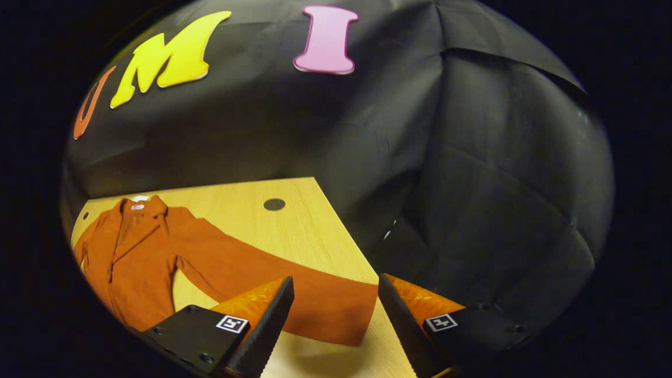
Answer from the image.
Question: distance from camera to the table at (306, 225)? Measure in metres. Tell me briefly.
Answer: The table at (306, 225) sits 0.360 m from the camera.

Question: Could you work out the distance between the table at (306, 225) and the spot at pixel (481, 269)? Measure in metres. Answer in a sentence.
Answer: A straight line from the table at (306, 225) to the spot at pixel (481, 269) would be 0.534 m long.

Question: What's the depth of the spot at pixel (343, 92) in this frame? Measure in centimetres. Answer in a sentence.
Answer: Measured from the camera, the spot at pixel (343, 92) is 45.7 cm away.

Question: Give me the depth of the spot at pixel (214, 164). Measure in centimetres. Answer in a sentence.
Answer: From the viewpoint of this photo, the spot at pixel (214, 164) is 44.2 cm away.

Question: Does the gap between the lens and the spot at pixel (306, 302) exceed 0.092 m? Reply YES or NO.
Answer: YES.

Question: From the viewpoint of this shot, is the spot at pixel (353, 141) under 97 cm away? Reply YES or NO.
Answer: YES.

